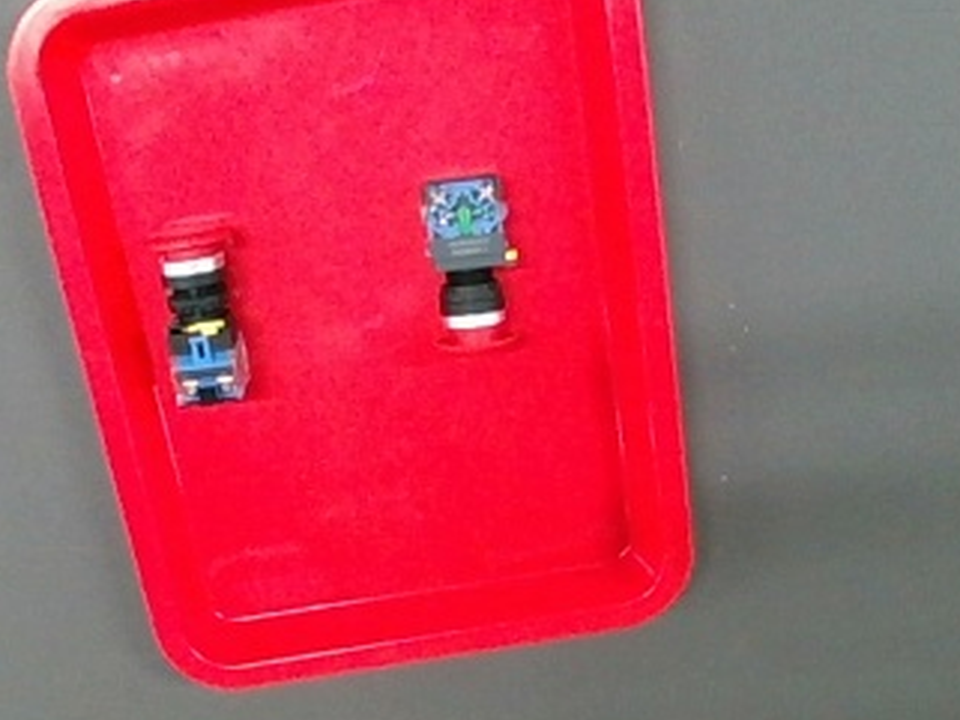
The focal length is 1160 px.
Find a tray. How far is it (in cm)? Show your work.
Location: (417, 491)
Endpoints: (82, 350), (662, 246)
Span in pixels = √((662 - 82)² + (350 - 246)²) = 589 px
Physical span ≈ 26.5 cm
Distance from the camera = focal length · physical span / span in pixels = 1160 · 26.5 / 589 = 52.2 cm
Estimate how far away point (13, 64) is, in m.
0.482
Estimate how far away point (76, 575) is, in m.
0.587
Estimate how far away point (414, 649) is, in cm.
57.9
